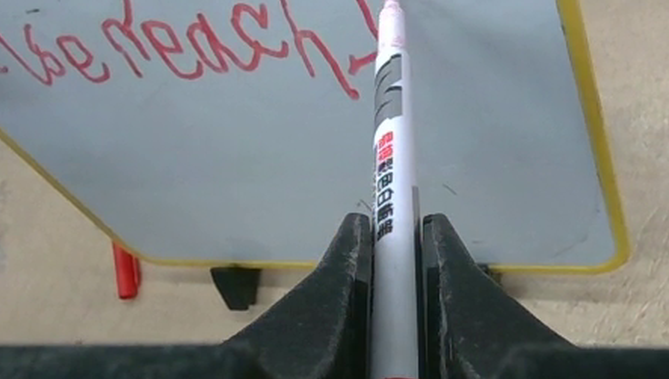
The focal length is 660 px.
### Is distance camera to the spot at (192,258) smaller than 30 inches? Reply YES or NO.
YES

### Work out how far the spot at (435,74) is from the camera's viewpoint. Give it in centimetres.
22.5

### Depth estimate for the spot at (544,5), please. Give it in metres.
0.189

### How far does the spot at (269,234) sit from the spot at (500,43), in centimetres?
18.3

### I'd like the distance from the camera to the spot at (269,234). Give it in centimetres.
35.1

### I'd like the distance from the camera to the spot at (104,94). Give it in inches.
11.7

